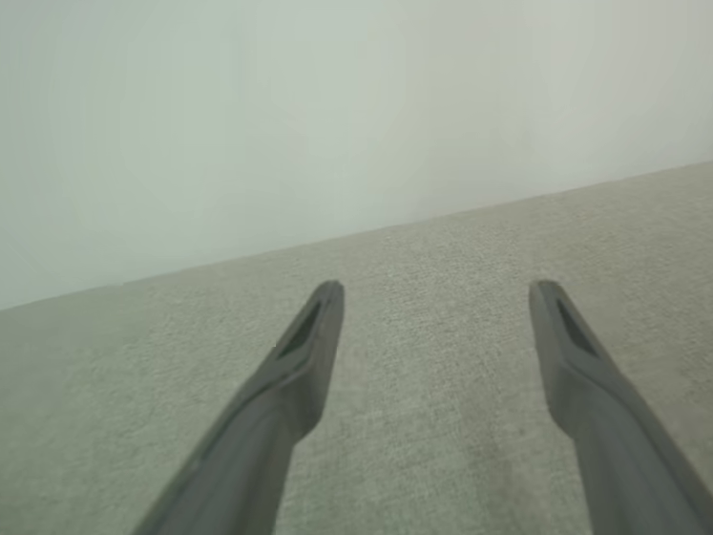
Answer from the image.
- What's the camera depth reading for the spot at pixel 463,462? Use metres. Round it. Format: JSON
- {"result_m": 0.15}
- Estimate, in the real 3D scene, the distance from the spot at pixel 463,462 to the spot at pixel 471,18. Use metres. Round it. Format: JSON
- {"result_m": 0.43}
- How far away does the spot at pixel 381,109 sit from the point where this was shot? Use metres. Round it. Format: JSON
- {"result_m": 0.47}
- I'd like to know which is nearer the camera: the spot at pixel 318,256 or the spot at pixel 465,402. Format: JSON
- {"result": "spot at pixel 465,402"}
